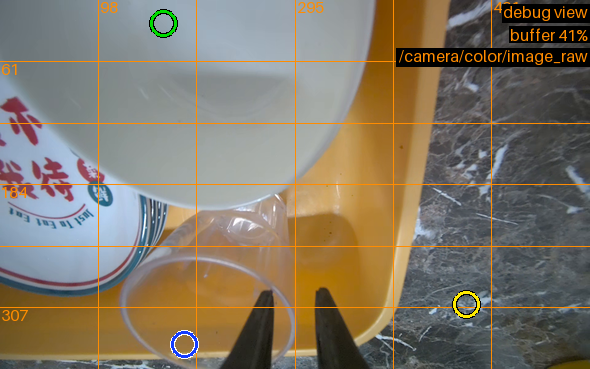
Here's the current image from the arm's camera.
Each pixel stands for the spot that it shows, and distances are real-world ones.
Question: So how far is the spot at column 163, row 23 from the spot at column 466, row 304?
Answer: 33.2 cm.

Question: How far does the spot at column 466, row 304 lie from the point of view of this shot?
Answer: 22.0 cm.

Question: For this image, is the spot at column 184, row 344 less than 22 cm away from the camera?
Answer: Yep.

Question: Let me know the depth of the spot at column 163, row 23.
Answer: 9.1 cm.

